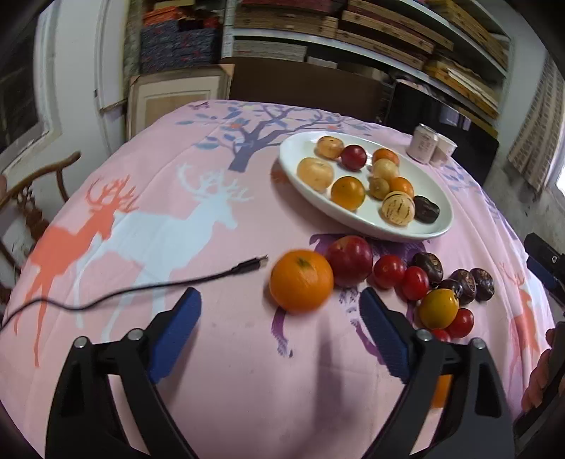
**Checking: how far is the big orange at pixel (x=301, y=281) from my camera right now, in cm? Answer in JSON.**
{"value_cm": 13.5}

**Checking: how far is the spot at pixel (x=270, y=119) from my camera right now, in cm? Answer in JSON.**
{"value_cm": 44.2}

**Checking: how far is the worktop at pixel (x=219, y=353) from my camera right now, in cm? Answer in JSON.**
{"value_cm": 12.3}

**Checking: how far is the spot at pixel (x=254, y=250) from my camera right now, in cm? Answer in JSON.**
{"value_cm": 18.8}

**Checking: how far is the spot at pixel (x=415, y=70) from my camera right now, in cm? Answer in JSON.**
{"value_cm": 80.0}

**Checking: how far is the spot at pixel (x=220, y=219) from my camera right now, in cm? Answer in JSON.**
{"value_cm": 20.8}

